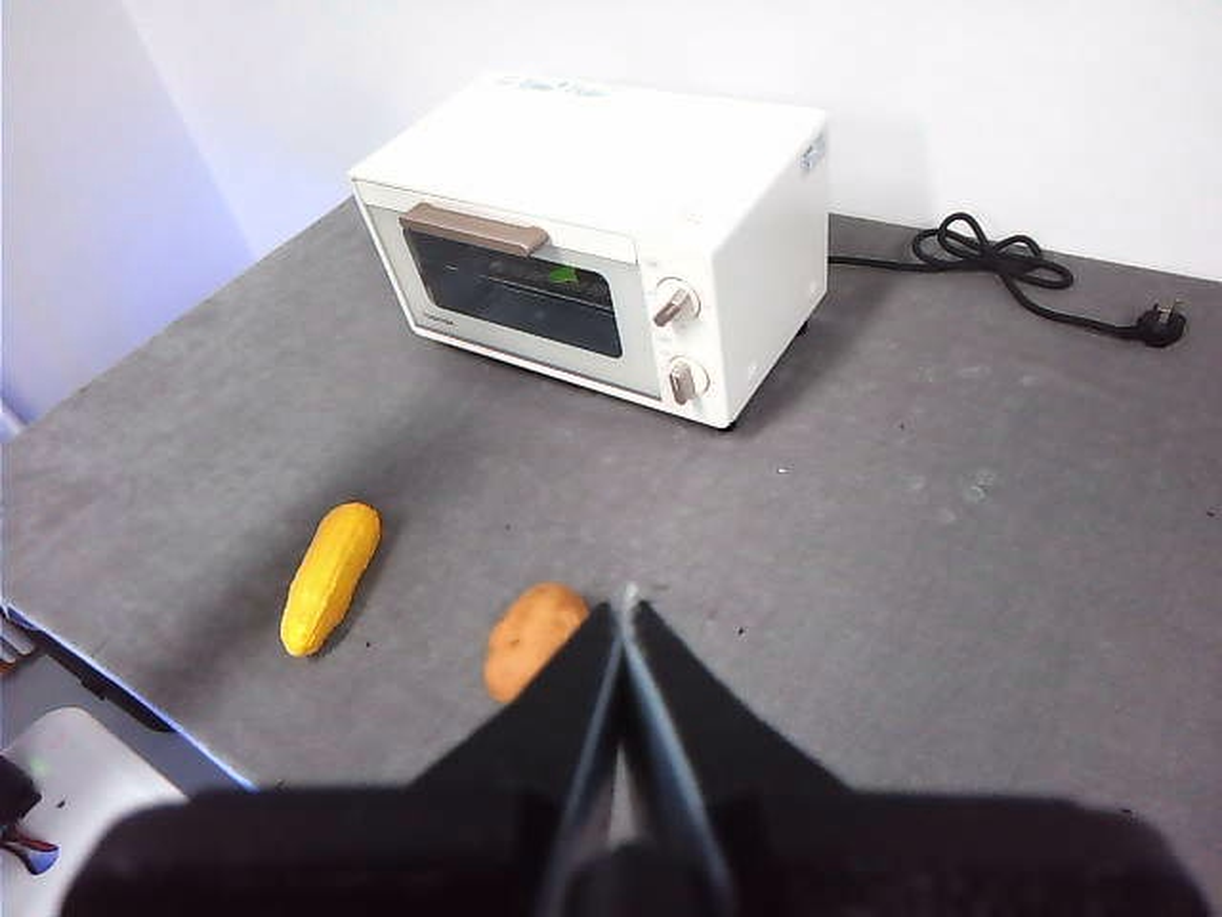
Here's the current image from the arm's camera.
**Question:** Could you estimate the x, y, z coordinates of the corn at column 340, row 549 relative to the camera? I'd like them in centimeters, and the axes are x right, y down, z forward.
**Answer:** [-22.2, 7.3, 66.9]

**Question:** What is the position of the potato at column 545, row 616 expressed in the camera frame? Axes: x right, y down, z forward. Answer in centimeters.
**Answer:** [-5.5, 10.8, 57.8]

